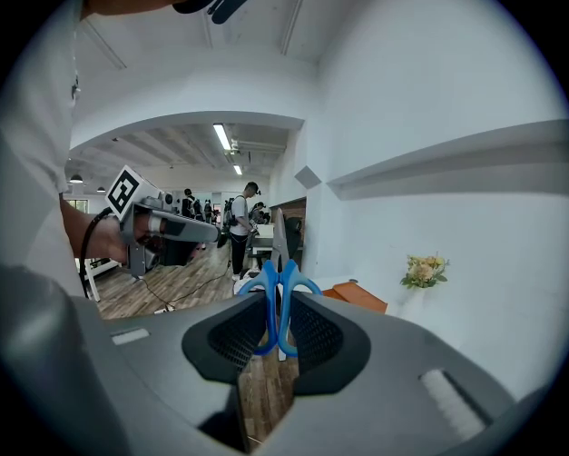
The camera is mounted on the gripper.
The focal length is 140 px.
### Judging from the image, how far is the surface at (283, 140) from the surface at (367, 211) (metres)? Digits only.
3.312

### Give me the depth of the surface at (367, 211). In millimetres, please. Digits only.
876

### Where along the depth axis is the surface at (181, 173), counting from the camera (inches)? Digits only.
173.9

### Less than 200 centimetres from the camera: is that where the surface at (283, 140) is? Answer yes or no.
No.

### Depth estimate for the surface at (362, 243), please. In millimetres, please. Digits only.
924

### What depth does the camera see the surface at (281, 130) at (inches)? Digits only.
112.7

